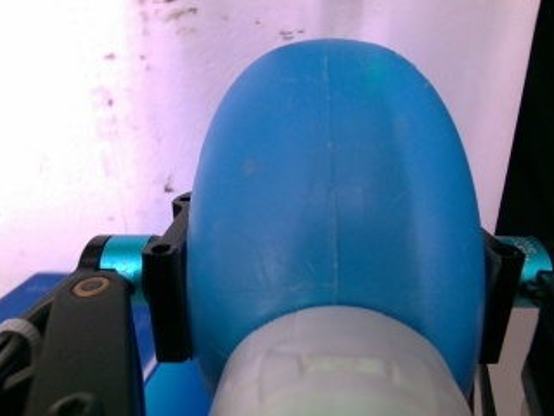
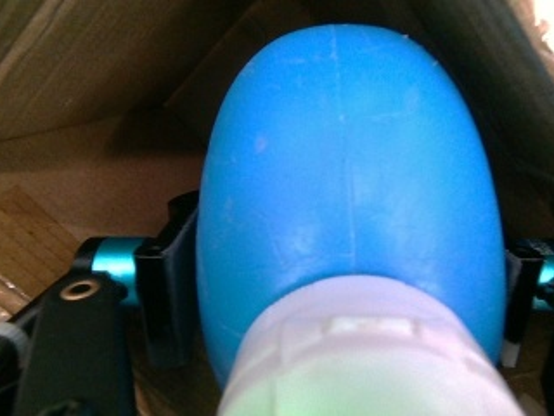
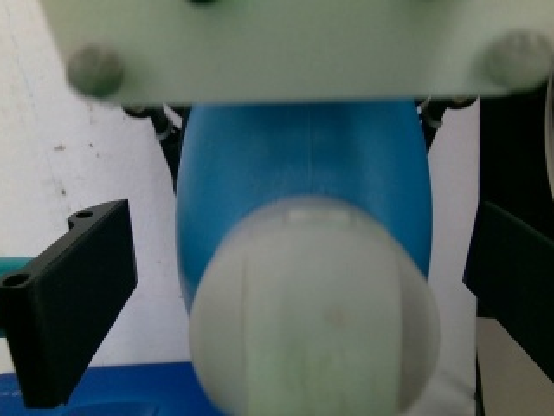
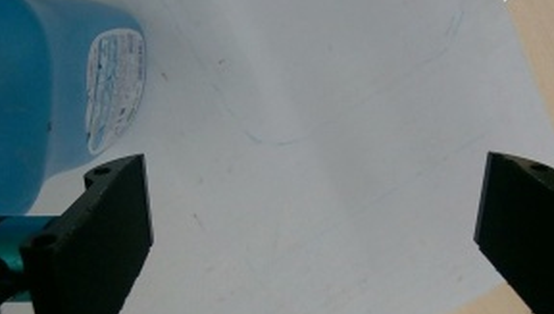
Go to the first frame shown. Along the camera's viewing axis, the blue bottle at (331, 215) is 7.1 cm out.
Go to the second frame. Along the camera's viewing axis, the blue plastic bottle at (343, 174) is 6.8 cm out.
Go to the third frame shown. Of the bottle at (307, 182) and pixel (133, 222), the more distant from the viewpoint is pixel (133, 222).
